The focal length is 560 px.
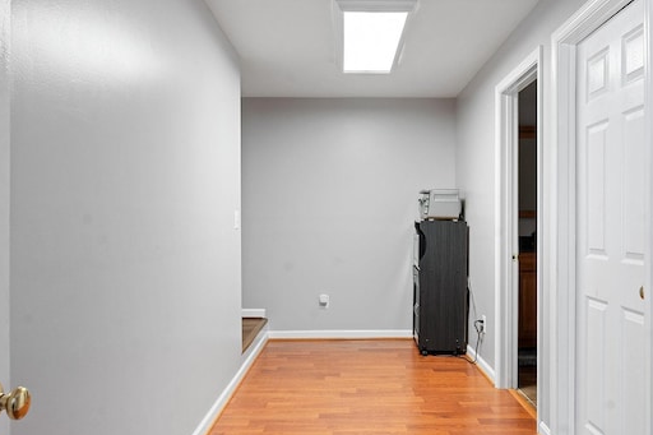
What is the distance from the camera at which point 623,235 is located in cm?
230

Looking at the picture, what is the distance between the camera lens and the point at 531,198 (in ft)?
16.8

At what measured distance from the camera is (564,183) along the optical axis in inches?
109

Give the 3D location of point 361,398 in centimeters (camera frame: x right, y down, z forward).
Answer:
(24, 121, 377)

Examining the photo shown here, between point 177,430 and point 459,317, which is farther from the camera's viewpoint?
point 459,317

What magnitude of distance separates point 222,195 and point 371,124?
2496 millimetres

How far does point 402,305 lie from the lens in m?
5.74

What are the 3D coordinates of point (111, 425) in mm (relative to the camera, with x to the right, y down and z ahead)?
(-710, 688, 1917)

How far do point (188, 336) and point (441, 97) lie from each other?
3859mm

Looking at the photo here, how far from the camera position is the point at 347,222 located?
5.76 metres

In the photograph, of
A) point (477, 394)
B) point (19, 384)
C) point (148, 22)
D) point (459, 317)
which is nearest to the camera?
point (19, 384)

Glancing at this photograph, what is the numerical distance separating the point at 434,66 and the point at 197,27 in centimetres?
216

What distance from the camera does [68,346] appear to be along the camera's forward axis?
161 centimetres

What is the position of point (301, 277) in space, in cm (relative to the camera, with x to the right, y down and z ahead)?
(-25, 61, 576)

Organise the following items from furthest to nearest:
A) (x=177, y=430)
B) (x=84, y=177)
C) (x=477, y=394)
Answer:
(x=477, y=394) > (x=177, y=430) > (x=84, y=177)

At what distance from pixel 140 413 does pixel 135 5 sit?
1.54 metres

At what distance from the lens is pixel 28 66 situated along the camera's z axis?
1.41m

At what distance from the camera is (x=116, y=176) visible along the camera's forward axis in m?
1.94

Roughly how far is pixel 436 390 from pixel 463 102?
2.73m

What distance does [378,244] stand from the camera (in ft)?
18.8

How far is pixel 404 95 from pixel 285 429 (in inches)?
138

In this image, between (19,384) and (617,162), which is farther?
(617,162)
